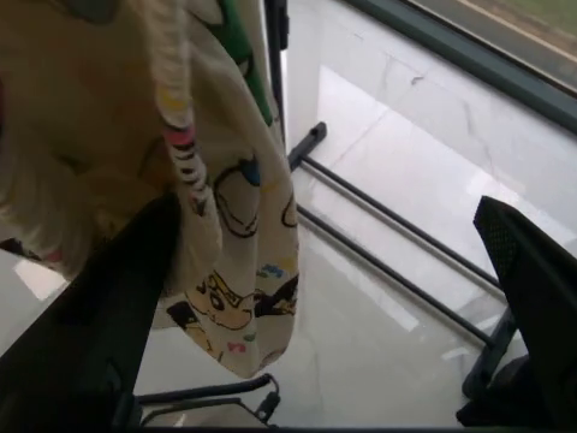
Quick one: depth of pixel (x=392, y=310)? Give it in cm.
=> The estimated depth of pixel (x=392, y=310) from the camera is 102.9 centimetres.
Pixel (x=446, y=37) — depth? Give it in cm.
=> Relative to the camera, pixel (x=446, y=37) sits at a depth of 134.4 centimetres.
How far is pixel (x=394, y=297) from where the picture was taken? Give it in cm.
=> Looking through the camera, pixel (x=394, y=297) is about 104.3 centimetres away.
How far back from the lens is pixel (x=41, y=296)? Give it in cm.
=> The range from the camera to pixel (x=41, y=296) is 104.4 centimetres.
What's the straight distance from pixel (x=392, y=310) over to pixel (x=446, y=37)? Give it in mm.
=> The Euclidean distance from pixel (x=392, y=310) to pixel (x=446, y=37) measures 974 millimetres.
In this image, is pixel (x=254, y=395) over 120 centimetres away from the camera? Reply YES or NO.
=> NO
